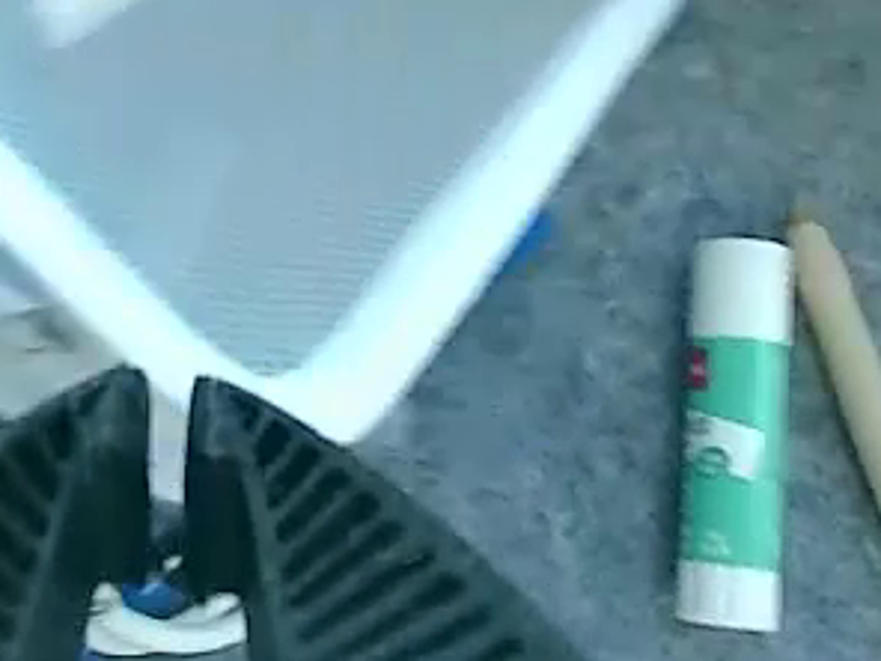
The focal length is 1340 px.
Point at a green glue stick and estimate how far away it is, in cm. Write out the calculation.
Location: (730, 465)
Edges: (726, 626), (743, 239)
Apparent size = sqrt((743 - 726)^2 + (626 - 239)^2) = 387 px
Real size: about 7.9 cm
Depth = focal length * real size / apparent size = 1340 * 7.9 / 387 = 27.4 cm
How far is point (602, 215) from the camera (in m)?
0.307
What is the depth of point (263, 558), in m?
0.103
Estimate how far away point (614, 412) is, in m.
0.296
